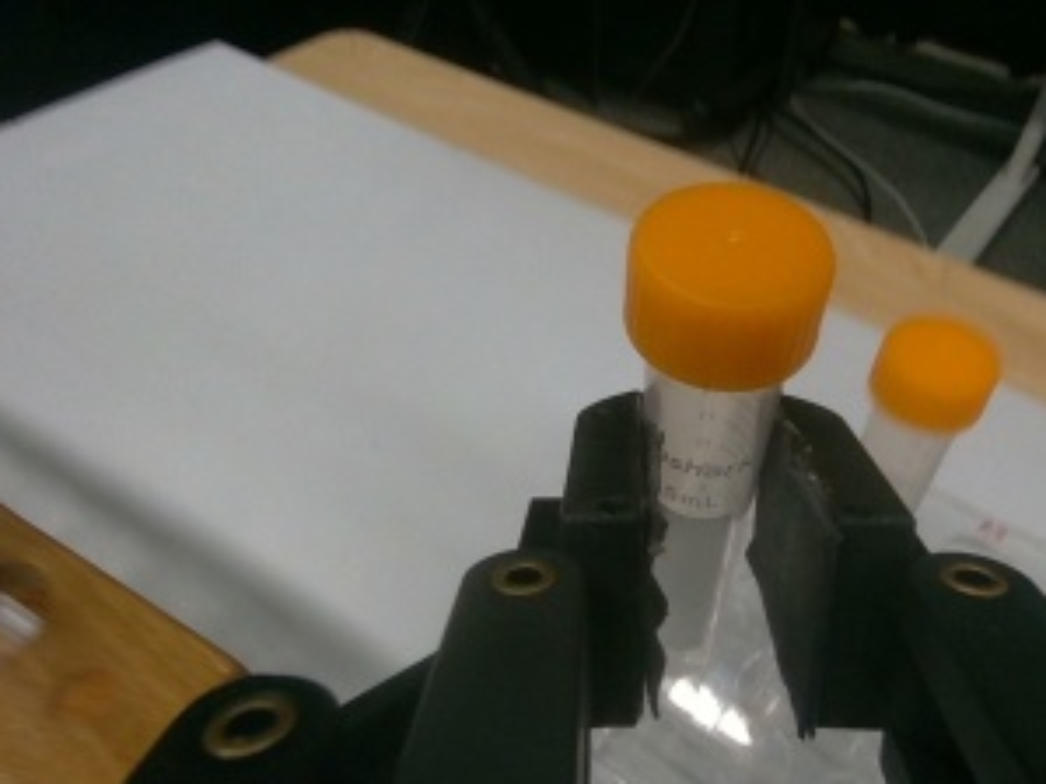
Operator: What is the depth value of the orange-capped tube near x=935, y=369? Roughly is fine.
Robot: 0.13 meters.
Operator: How far does the orange cap near x=729, y=246 lie from the point of view of this shot? Roughly is fine.
Robot: The depth is 0.06 meters.
